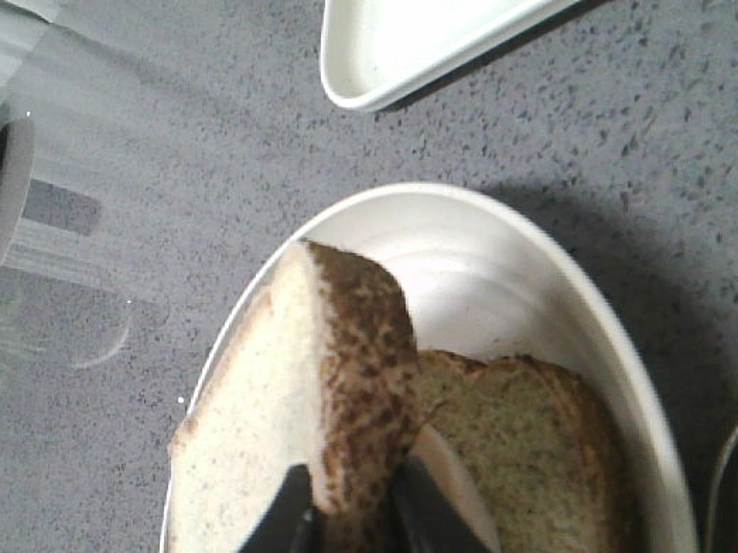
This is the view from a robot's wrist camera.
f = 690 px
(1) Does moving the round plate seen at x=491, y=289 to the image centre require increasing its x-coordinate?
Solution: No.
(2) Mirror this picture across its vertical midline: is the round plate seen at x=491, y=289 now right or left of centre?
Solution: Left.
